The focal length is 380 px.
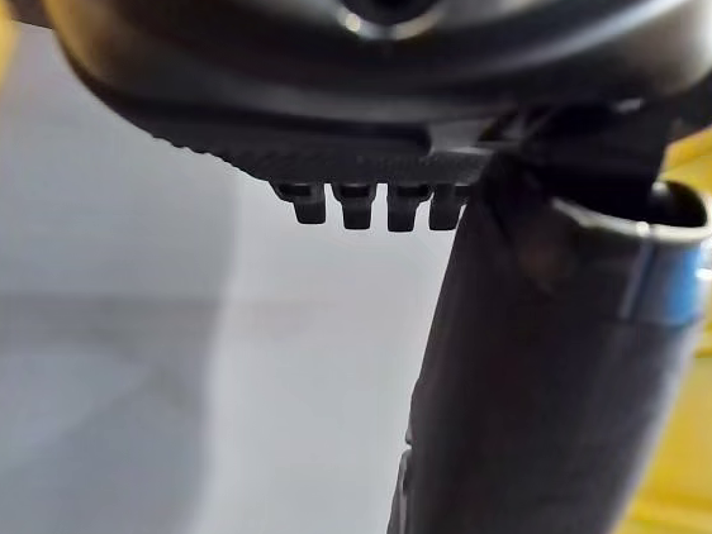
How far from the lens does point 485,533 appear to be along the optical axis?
2.50 inches

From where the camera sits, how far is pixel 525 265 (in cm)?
4.6

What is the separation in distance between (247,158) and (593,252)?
57mm

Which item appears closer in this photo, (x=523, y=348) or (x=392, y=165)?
(x=523, y=348)

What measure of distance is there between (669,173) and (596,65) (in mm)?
252

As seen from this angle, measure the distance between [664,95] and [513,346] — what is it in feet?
0.111

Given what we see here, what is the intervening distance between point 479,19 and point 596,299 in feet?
0.138

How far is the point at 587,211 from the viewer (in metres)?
0.041

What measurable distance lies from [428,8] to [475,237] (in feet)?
0.108

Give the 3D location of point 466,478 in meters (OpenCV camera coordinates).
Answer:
(0.018, 0.034, 0.059)

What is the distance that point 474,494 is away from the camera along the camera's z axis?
0.060 m

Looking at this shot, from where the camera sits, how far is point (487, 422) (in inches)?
2.08

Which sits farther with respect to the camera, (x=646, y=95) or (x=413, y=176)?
(x=413, y=176)

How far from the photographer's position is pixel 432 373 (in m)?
0.061

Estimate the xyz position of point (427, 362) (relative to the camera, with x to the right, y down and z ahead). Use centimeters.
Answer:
(1.2, 1.7, 6.4)

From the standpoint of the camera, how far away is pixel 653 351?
0.138 ft

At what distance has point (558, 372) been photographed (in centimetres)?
4.6

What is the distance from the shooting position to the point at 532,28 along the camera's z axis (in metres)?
0.054

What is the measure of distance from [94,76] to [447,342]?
0.058 meters

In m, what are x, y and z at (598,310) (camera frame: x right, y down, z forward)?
(0.027, 0.005, 0.041)
